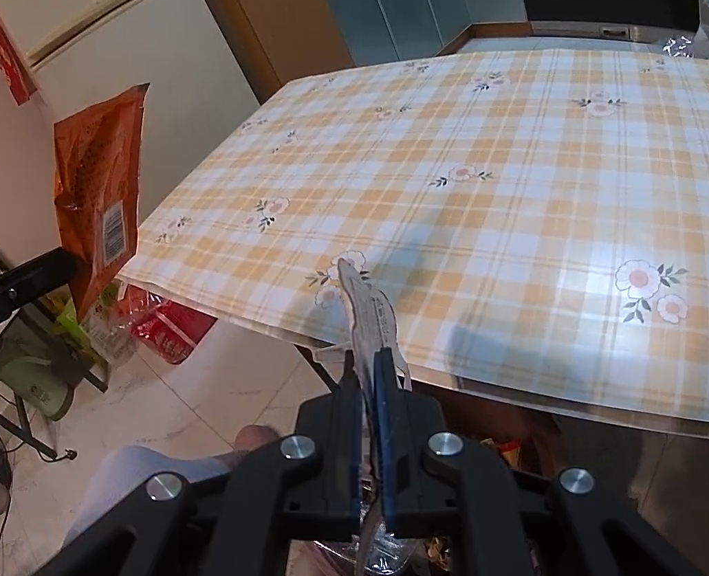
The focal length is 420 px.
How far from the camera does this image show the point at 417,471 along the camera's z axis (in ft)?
0.253

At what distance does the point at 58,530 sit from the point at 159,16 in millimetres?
1447

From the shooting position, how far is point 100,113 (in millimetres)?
161

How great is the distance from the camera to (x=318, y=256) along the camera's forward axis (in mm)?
438

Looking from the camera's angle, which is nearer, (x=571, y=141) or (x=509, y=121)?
(x=571, y=141)

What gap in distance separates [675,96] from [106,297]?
144.3cm

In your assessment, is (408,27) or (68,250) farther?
(408,27)

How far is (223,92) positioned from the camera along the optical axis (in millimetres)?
995

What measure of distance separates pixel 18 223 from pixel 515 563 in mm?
1589

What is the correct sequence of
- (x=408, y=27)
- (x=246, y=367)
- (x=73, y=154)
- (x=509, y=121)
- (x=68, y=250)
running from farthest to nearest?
(x=408, y=27) > (x=246, y=367) > (x=509, y=121) > (x=68, y=250) > (x=73, y=154)

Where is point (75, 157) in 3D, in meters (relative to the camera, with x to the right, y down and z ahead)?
(-0.132, -0.059, 0.161)

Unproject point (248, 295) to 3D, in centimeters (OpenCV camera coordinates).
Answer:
(-11.2, 0.9, 44.1)

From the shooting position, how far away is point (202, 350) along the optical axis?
3.791ft

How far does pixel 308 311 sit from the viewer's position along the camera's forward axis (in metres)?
0.394

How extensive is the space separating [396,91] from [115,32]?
67.1 cm

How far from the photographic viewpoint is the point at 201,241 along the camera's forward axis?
55.1 cm

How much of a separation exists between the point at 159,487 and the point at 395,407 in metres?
0.055

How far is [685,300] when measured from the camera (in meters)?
0.249

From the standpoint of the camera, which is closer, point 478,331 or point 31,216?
point 478,331

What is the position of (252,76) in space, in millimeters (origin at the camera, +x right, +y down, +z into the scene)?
(-291, -586, 1056)

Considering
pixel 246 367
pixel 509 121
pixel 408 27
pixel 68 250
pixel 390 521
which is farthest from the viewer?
pixel 408 27

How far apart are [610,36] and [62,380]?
2744 mm

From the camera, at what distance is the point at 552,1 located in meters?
1.542
